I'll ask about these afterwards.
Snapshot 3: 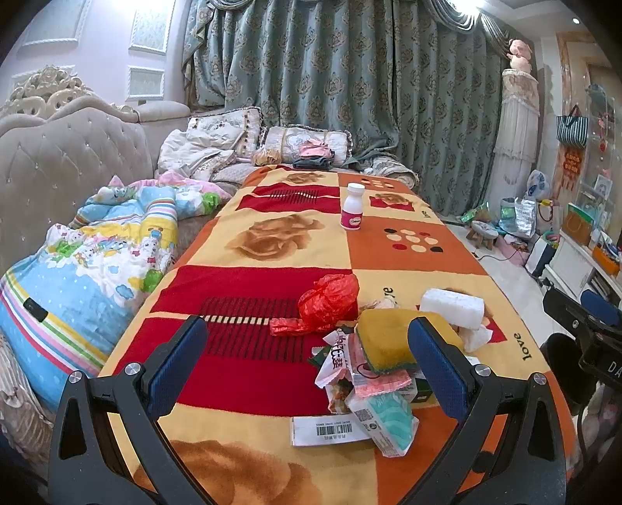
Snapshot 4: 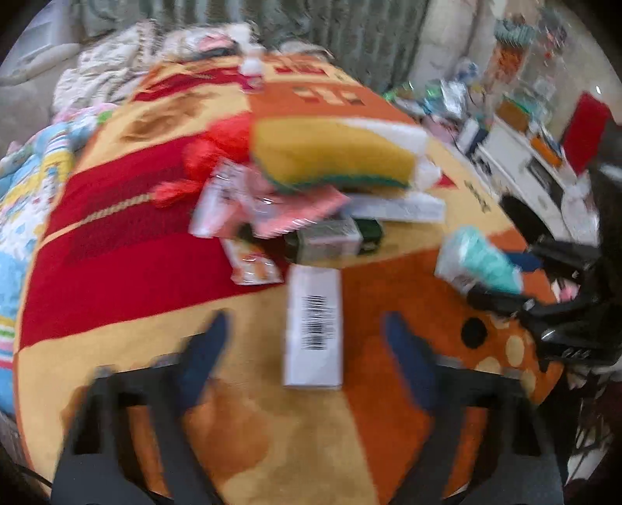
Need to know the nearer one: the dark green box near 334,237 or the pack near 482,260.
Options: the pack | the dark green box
the pack
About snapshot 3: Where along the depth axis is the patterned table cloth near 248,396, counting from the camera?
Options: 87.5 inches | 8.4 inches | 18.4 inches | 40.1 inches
8.4 inches
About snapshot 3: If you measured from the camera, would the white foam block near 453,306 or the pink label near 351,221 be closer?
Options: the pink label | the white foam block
the white foam block
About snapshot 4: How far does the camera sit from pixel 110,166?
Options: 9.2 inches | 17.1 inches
9.2 inches
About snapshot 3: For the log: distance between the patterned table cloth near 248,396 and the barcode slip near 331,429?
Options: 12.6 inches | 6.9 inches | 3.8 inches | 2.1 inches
3.8 inches
